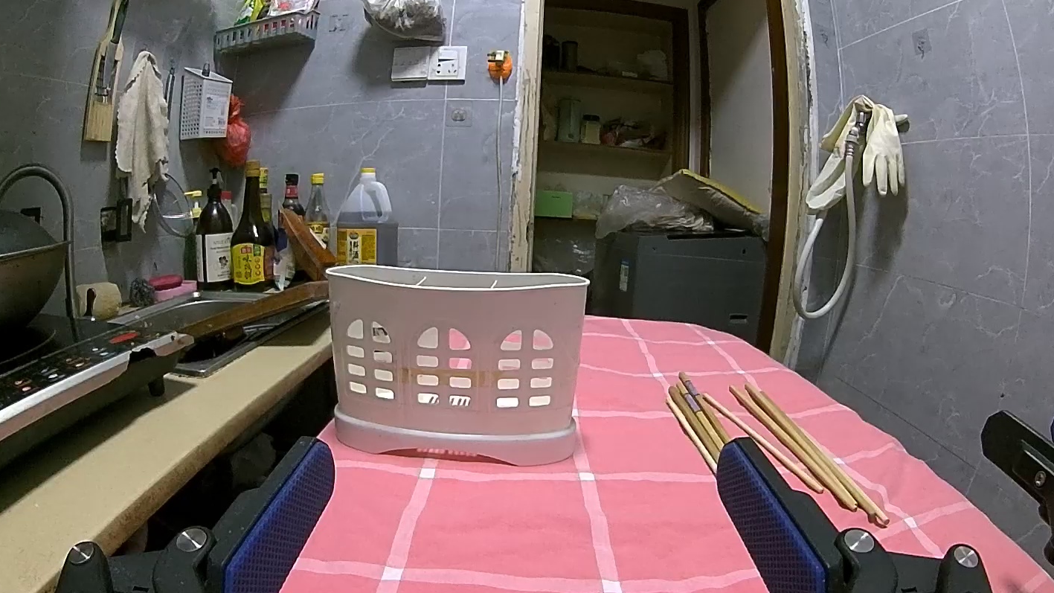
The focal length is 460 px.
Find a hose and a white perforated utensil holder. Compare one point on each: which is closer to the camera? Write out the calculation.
Hose: at (851, 143), depth ≈ 79.0 cm
White perforated utensil holder: at (445, 361), depth ≈ 29.8 cm
Compare the depths: 29.8 < 79.0
Closer: white perforated utensil holder
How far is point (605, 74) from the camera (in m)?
2.106
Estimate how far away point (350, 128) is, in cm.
95.2
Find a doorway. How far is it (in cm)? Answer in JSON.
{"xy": [665, 36], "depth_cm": 206.4}
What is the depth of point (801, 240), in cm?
100.1
